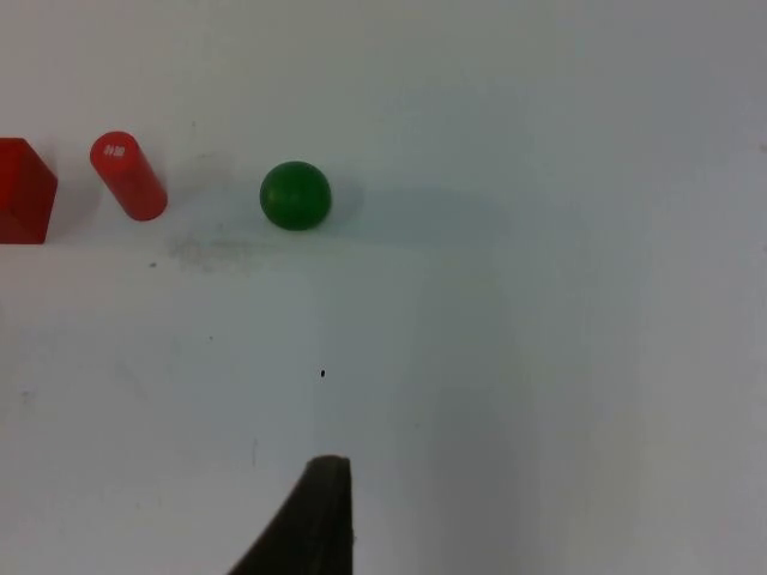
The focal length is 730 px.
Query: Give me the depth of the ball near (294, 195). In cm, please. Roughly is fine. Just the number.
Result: 44
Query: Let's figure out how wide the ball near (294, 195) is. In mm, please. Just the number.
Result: 44
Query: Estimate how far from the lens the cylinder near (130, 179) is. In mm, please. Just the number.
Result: 436
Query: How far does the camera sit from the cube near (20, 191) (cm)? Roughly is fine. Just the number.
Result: 44
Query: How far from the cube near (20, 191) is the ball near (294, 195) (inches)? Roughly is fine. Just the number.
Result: 6
